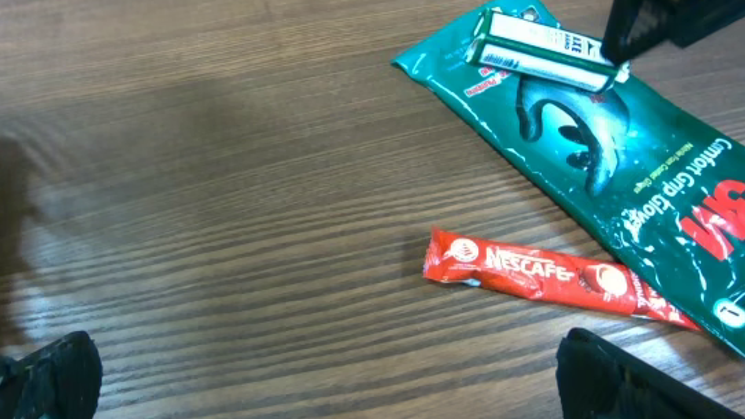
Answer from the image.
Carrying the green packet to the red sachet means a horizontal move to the left in the frame.
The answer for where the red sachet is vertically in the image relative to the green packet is down.
